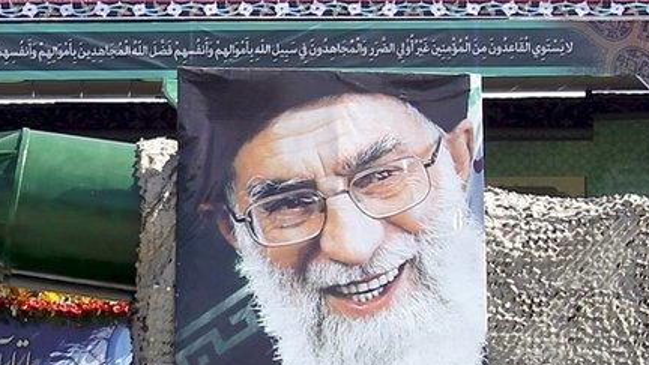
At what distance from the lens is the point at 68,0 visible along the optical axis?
2326 centimetres

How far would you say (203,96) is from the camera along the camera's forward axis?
13.6 meters

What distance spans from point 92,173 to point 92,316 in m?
4.38

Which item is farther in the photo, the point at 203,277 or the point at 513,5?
the point at 513,5

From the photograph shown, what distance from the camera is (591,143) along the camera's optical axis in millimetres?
28963

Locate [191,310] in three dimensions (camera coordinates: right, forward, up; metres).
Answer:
(-0.86, 13.37, -0.83)

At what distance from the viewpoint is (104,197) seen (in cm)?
1384

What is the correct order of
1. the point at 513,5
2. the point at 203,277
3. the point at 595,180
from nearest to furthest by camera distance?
the point at 203,277
the point at 513,5
the point at 595,180

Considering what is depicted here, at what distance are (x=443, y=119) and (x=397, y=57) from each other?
9.96 meters

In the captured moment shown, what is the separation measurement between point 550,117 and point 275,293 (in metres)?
15.6

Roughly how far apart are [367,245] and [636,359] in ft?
6.71

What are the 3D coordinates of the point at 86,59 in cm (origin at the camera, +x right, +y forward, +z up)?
(-270, 2341, 140)

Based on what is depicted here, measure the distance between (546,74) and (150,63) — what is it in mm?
4524

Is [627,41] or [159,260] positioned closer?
[159,260]

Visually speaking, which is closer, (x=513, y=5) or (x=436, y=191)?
(x=436, y=191)

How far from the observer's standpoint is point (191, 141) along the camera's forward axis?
13525 millimetres

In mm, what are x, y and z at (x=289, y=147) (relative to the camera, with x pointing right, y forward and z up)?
(-232, 13570, 227)

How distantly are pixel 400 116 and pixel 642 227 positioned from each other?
1.89 meters

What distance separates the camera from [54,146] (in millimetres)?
14060

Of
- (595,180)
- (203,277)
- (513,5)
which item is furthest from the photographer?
(595,180)

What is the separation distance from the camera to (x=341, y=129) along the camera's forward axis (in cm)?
1365

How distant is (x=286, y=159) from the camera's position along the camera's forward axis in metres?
13.5

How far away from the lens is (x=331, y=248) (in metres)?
13.5
